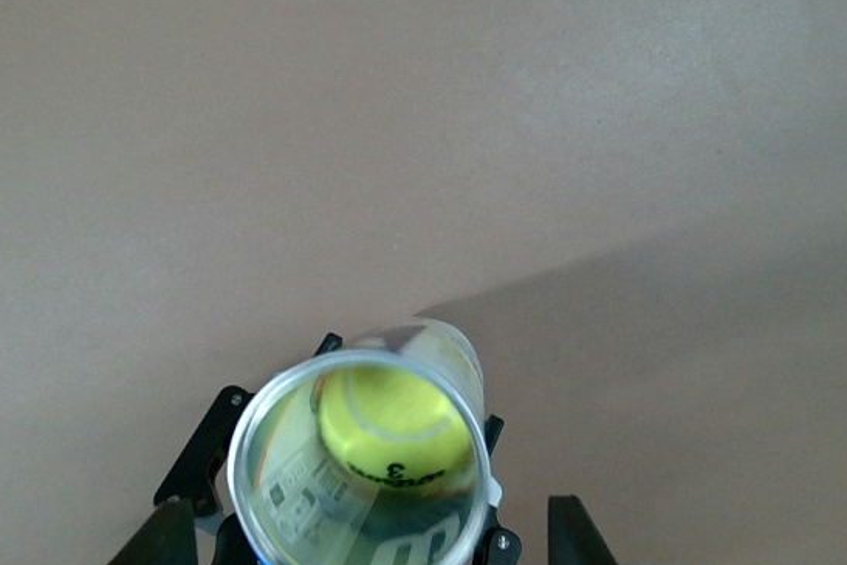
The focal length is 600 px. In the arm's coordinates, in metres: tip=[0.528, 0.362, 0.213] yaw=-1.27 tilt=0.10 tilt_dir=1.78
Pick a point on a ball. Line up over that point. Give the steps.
Ball: pixel (394, 428)
Going straight down, the gripper lands at: (393, 446)
Gap right in the picture: about 0.000 m
Gap up in the picture: about 0.006 m
Picture right, in the arm's axes = (cos(yaw), sin(yaw)) = (cos(-1.27), sin(-1.27)) = (0.296, -0.955)
Picture up, in the arm's axes = (-sin(yaw), cos(yaw)) = (0.955, 0.296)
Move = gap right * picture right + gap up * picture up = 0.000 * (0.296, -0.955) + 0.006 * (0.955, 0.296) = (0.006, 0.002) m
New position = tip + move = (0.528, 0.362) + (0.006, 0.002) = (0.534, 0.364) m
Length of the move = sqrt(0.006^2 + 0.002^2) = 0.006 m
Lined up before moving (within 0.02 m)? 0.006 < 0.02, so yes
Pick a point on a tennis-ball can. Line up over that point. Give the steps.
Tennis-ball can: pixel (358, 466)
Going straight down, the gripper lands at: (393, 446)
Gap right in the picture: about -0.013 m
Gap up in the picture: about -0.007 m
Picture right, in the arm's axes = (cos(yaw), sin(yaw)) = (cos(-1.27), sin(-1.27)) = (0.296, -0.955)
Picture up, in the arm's axes = (-sin(yaw), cos(yaw)) = (0.955, 0.296)
Move = gap right * picture right + gap up * picture up = -0.013 * (0.296, -0.955) + (-0.007) * (0.955, 0.296) = (-0.011, 0.010) m
New position = tip + move = (0.528, 0.362) + (-0.011, 0.010) = (0.517, 0.372) m
Length of the move = sqrt((-0.011)^2 + 0.010^2) = 0.015 m
Lined up before moving (within 0.02 m)? 0.015 < 0.02, so yes
